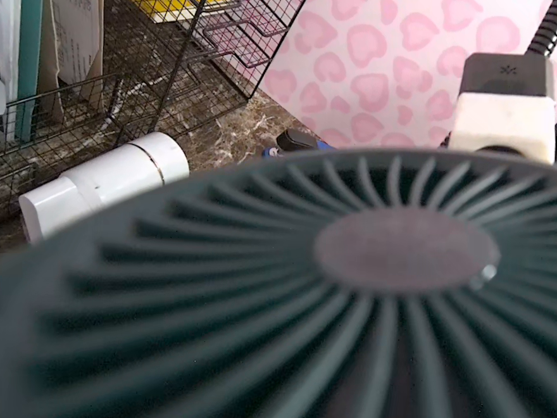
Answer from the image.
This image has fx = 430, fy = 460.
The depth of the surface at 43,206 is 17.6 inches.
The depth of the surface at 410,124 is 30.5 inches.
The depth of the surface at 112,144 is 23.2 inches.
The depth of the surface at 372,87 is 30.2 inches.
